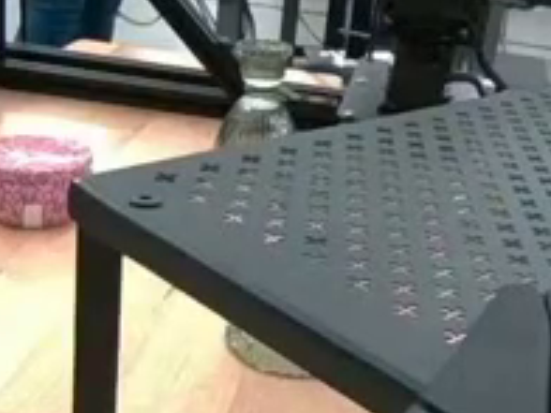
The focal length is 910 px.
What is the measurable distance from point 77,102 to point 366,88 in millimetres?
237

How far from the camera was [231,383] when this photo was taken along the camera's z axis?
428 millimetres

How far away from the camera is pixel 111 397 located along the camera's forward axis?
28.0 centimetres

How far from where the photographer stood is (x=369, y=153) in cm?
32.3

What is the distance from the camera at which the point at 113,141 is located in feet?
2.305

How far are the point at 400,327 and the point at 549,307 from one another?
11.9cm

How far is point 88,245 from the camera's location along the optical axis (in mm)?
269

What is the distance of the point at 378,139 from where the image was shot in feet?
1.104

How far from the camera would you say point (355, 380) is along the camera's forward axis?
0.655ft

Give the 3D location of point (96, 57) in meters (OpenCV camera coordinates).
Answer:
(-0.148, -0.130, 0.829)

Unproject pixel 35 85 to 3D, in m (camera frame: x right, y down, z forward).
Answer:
(-0.191, -0.101, 0.802)

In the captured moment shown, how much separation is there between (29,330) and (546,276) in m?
0.290

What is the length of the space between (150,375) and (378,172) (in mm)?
175

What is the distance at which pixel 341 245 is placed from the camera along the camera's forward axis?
25.0cm

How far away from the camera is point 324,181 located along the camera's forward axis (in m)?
0.294

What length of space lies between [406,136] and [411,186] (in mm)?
51

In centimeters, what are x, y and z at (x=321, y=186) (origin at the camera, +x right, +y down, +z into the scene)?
(1.6, -0.6, 28.9)

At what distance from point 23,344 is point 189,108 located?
363 millimetres
